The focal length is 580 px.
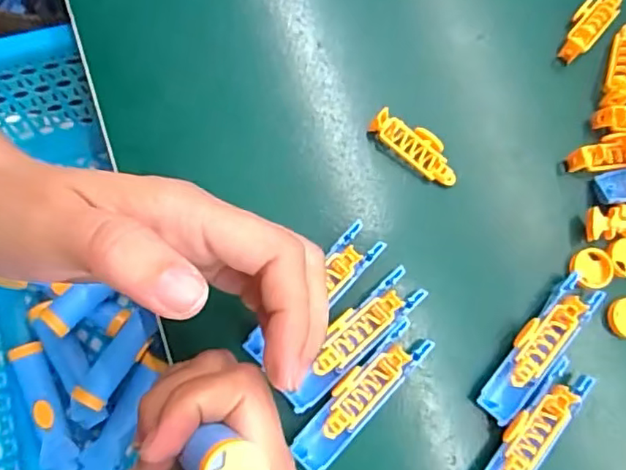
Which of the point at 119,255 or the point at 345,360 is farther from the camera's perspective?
the point at 345,360

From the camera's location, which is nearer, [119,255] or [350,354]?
[119,255]

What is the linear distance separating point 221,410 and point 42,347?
0.220 meters

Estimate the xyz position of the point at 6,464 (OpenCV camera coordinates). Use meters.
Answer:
(-0.171, 0.128, 0.329)

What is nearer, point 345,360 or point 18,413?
point 345,360

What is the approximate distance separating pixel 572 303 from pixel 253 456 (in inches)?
6.72

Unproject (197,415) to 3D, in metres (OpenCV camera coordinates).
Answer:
(-0.036, 0.057, 0.183)

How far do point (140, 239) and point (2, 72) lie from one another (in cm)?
23.7

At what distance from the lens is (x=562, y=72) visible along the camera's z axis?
306 millimetres

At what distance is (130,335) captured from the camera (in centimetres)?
34.9

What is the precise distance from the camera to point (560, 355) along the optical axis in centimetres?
26.0

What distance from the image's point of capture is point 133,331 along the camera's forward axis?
0.349m

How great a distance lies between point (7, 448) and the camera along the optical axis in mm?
333

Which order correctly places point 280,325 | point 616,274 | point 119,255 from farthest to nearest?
point 616,274
point 280,325
point 119,255

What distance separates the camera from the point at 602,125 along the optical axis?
287 millimetres

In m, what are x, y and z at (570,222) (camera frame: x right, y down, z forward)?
(0.132, -0.007, 0.293)

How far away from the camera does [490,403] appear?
0.259 metres

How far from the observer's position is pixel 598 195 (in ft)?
0.930

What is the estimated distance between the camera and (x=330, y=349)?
0.828 feet

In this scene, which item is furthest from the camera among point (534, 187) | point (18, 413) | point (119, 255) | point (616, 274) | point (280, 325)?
point (18, 413)

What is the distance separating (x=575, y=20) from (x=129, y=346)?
0.308 metres

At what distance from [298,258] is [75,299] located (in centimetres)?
20.8

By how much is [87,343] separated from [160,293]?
249 millimetres
